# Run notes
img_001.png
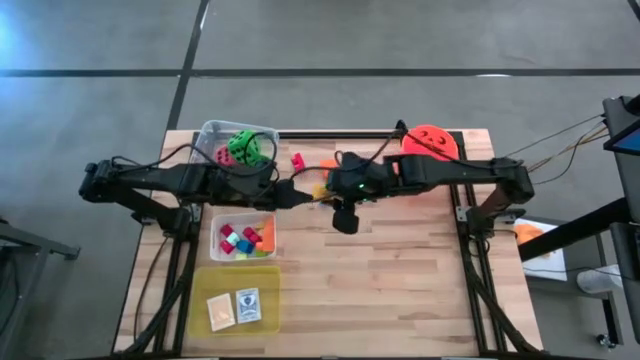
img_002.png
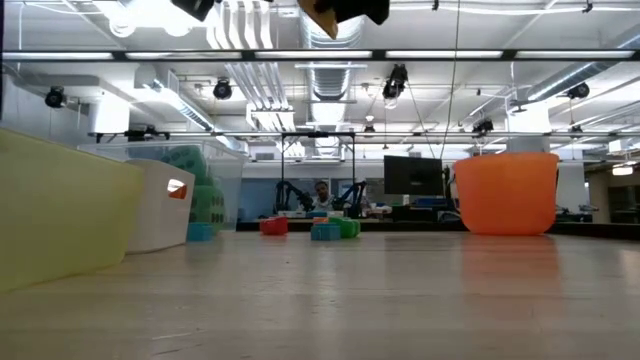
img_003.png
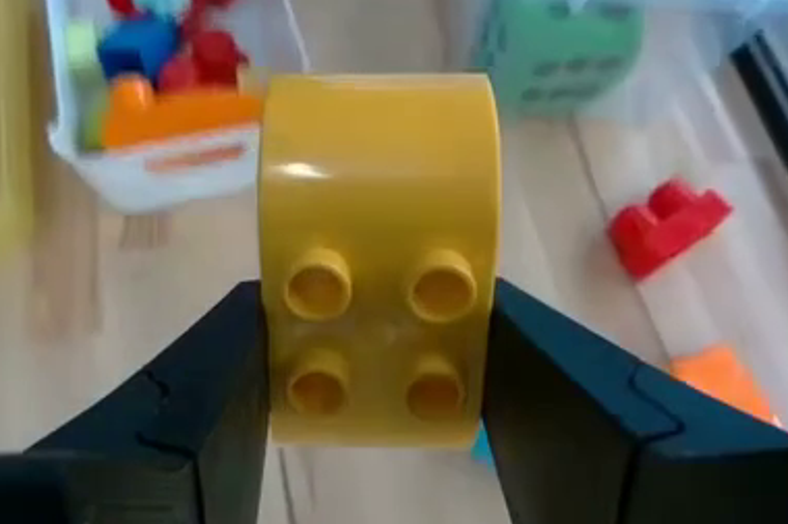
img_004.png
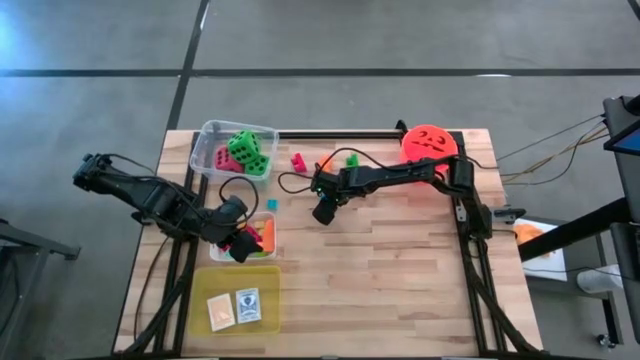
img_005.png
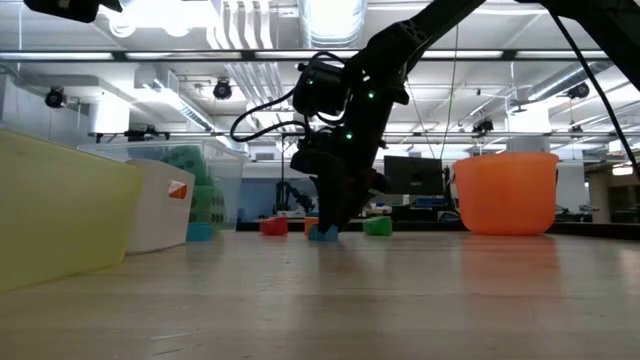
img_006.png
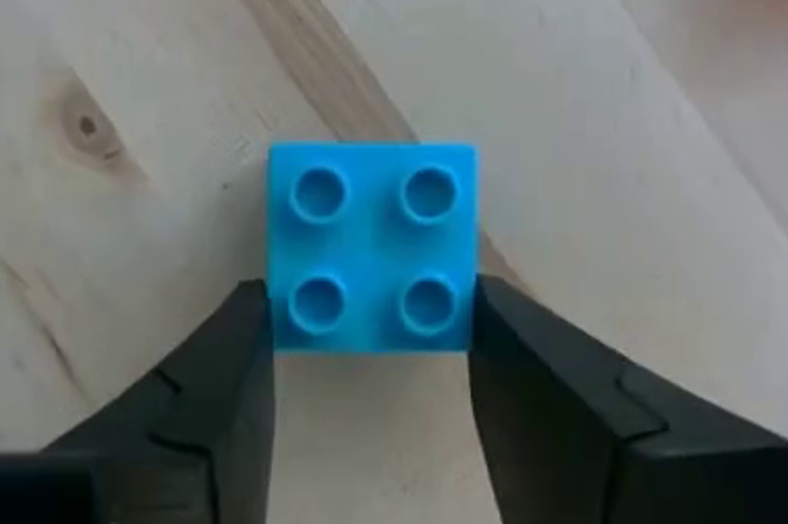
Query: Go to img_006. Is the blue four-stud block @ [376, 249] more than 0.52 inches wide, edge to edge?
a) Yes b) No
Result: a) Yes
